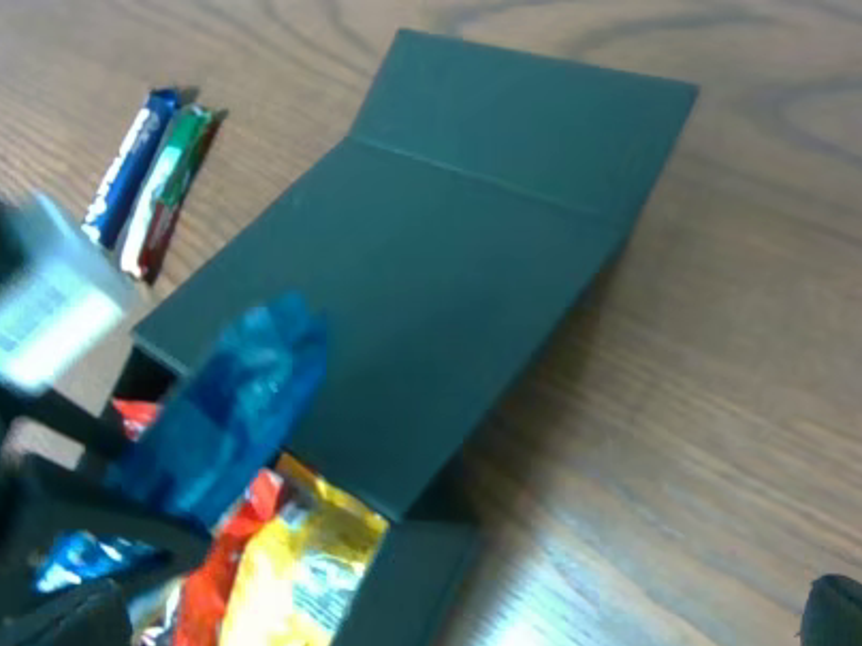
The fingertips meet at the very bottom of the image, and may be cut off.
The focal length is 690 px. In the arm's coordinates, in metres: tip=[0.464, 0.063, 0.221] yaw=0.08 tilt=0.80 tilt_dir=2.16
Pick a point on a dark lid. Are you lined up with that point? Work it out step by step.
Dark lid: pixel (442, 235)
Spot straight below the gripper: (699, 580)
Offset right in the picture ≈ -0.118 m
Offset up in the picture ≈ 0.178 m
Picture right, in the arm's axes = (cos(yaw), sin(yaw)) = (cos(0.08), sin(0.08)) = (0.997, 0.080)
Picture up, in the arm's axes = (-sin(yaw), cos(yaw)) = (-0.080, 0.997)
Move = offset right * picture right + offset up * picture up = -0.118 * (0.997, 0.080) + 0.178 * (-0.080, 0.997) = (-0.132, 0.168) m
Target = tip + move = (0.464, 0.063) + (-0.132, 0.168) = (0.332, 0.231) m
Length of the move = sqrt((-0.132)^2 + 0.168^2) = 0.214 m
Lined up (within 0.02 m)? 0.214 >= 0.02, so no
